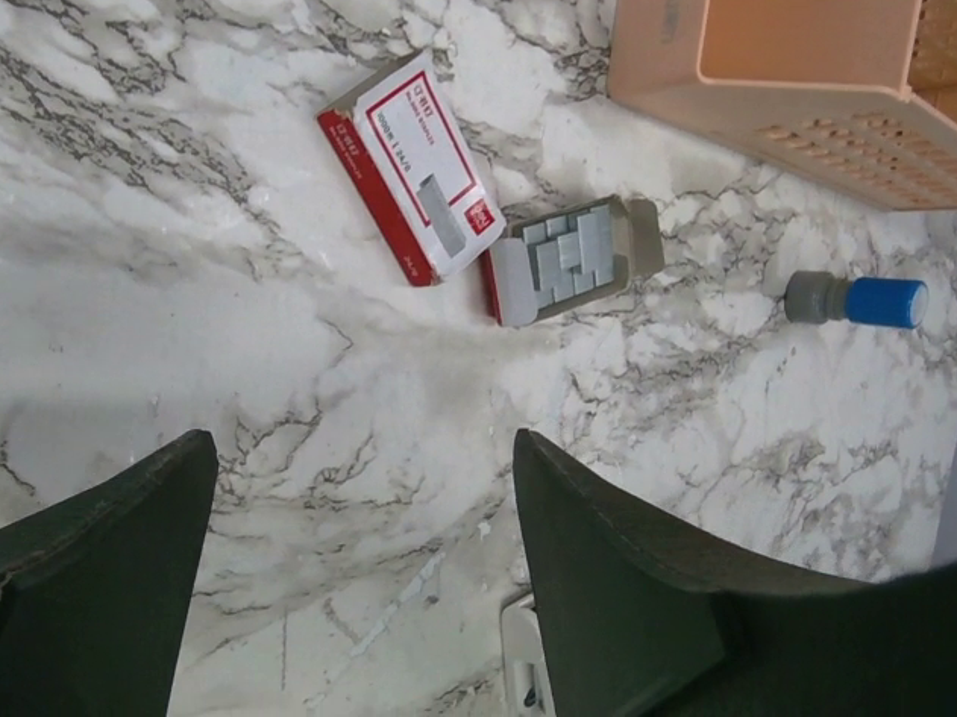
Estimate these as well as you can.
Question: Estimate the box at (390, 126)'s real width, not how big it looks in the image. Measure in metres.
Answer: About 0.040 metres.

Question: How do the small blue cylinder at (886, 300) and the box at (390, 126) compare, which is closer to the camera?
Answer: That would be the box.

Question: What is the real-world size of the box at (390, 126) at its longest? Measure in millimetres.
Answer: I make the box at (390, 126) about 69 millimetres.

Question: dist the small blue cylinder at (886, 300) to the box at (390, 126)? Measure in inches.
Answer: It's about 12.3 inches.

